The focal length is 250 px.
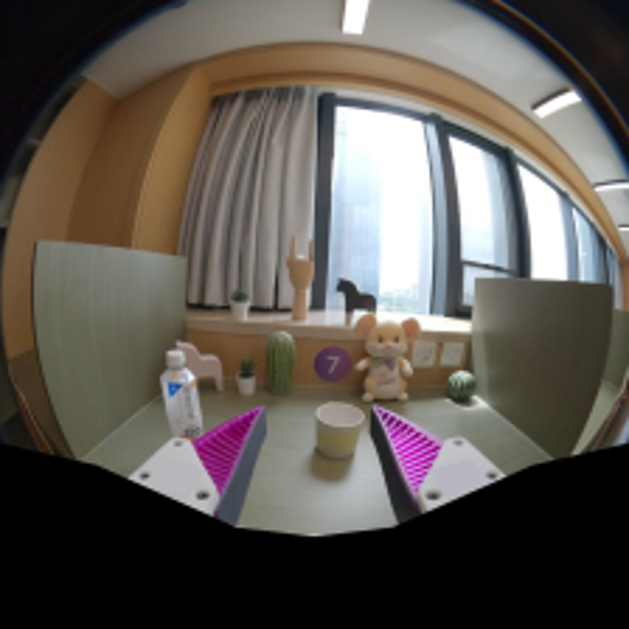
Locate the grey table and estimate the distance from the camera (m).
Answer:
(296, 484), 0.346 m

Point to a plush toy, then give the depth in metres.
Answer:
[386,358], 0.675 metres

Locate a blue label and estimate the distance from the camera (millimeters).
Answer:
(175, 388), 325 millimeters

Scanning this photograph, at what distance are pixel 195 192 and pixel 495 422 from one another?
1.536m

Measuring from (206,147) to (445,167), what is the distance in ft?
4.619

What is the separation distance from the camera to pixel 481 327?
673 millimetres

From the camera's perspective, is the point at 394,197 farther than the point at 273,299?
Yes

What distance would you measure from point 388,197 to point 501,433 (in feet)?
4.349

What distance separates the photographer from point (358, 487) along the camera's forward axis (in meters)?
0.340

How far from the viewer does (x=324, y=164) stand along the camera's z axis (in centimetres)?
115.8

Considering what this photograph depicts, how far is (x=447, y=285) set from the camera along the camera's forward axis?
4.070 ft

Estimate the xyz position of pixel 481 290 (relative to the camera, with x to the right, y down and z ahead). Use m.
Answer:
(0.553, -0.077, 0.679)

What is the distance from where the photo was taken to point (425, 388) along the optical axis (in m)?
0.757

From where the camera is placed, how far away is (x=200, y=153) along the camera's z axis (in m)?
1.012

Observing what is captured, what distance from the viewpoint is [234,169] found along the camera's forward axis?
3.131 ft

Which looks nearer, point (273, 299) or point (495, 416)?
point (495, 416)

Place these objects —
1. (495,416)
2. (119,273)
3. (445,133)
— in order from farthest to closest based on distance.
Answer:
(445,133)
(495,416)
(119,273)

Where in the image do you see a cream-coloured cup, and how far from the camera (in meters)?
(338,428), 0.405 meters

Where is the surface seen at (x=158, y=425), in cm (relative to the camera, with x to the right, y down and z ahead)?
(-37.1, 26.5, 44.7)

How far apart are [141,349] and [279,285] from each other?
0.648 m

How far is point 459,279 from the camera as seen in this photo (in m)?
1.243
